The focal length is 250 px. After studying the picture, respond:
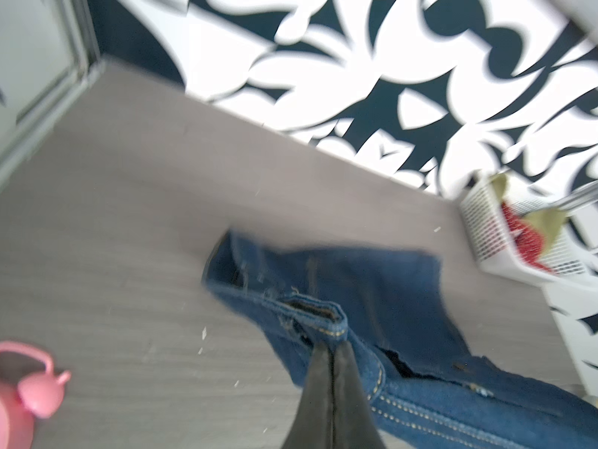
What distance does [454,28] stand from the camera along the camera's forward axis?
1.240 ft

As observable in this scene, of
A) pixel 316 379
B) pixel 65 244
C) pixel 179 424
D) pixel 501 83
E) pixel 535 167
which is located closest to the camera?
pixel 316 379

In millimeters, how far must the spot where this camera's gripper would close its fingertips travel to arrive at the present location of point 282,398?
277

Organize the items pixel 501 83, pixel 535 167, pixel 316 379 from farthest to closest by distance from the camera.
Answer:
pixel 535 167 → pixel 501 83 → pixel 316 379

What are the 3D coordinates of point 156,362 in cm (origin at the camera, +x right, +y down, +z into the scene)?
(-15.3, 14.1, 30.2)

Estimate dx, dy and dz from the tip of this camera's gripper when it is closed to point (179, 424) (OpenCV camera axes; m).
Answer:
(-0.133, 0.146, 0.190)

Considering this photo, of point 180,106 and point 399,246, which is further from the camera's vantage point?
point 399,246

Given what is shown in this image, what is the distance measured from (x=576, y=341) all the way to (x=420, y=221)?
0.553m

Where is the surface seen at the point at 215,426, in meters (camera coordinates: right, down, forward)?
(-0.088, 0.204, 0.293)

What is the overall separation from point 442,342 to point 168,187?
1.702 ft

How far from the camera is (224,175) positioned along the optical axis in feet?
1.432

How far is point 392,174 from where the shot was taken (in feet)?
2.129

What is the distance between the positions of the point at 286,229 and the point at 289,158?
15.4 cm

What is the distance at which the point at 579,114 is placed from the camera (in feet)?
1.523

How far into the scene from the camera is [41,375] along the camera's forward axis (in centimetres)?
26.4

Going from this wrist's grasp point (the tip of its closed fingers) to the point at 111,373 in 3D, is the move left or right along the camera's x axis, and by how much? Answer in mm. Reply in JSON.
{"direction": "left", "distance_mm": 199}

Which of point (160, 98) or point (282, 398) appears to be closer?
point (282, 398)

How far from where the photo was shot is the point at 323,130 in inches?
22.07

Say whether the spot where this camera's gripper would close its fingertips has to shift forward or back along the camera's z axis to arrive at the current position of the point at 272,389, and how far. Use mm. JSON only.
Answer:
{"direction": "forward", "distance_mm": 229}

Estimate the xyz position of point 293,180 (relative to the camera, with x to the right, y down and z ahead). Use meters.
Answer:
(-0.008, -0.080, 0.487)

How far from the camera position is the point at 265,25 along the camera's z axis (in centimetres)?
41.1

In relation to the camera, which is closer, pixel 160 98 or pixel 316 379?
pixel 316 379

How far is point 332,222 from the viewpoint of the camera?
476 millimetres

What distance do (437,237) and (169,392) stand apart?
0.567 m

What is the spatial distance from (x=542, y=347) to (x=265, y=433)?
65.1 cm

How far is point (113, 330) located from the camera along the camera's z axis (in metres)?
0.302

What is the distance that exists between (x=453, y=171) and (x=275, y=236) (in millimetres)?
520
